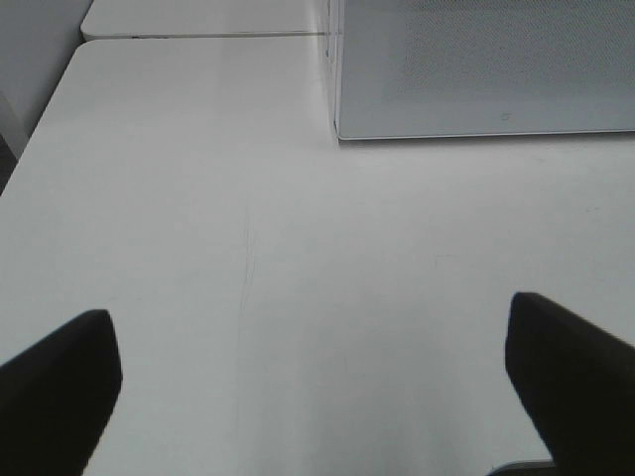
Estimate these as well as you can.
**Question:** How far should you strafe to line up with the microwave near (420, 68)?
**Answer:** right: 10.8 cm

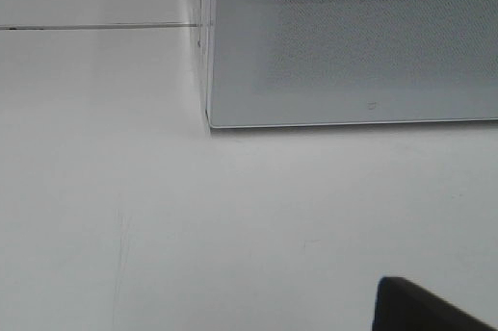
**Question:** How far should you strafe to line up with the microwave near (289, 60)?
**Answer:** right: 10.8 cm

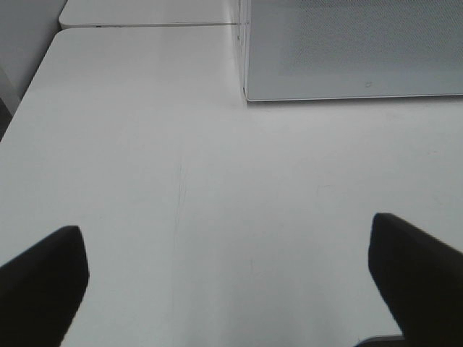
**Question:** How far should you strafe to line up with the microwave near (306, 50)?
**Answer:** right: 10.8 cm

